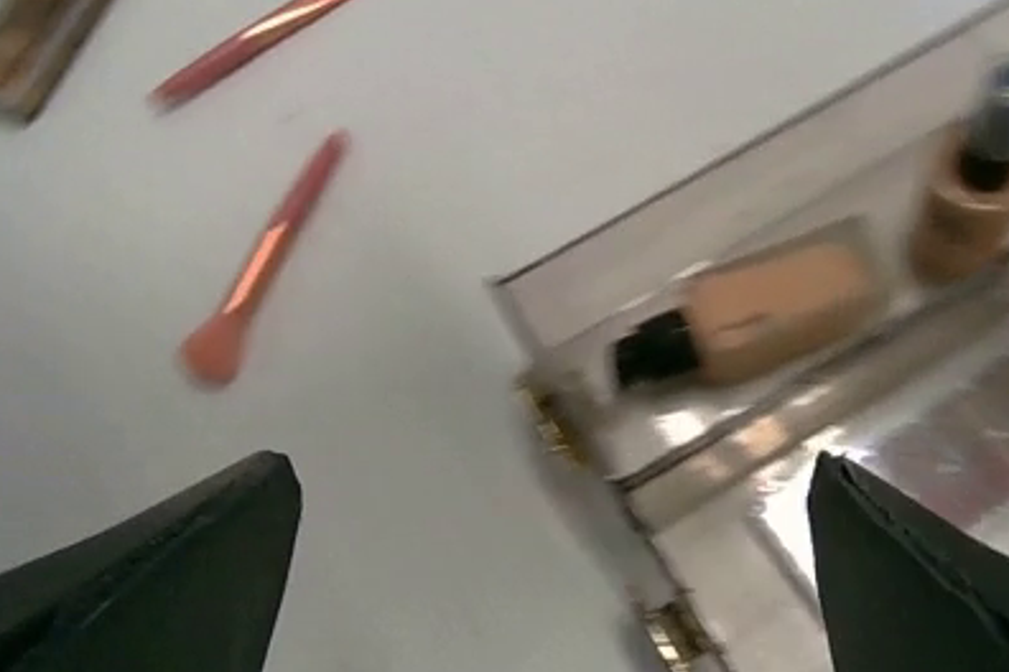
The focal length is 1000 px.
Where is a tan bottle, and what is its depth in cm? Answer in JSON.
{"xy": [755, 314], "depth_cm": 33.4}
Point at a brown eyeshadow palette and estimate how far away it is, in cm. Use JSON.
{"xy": [14, 62], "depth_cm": 46.4}
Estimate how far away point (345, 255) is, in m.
0.40
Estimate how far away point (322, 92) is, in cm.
43.7
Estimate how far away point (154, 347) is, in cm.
40.1
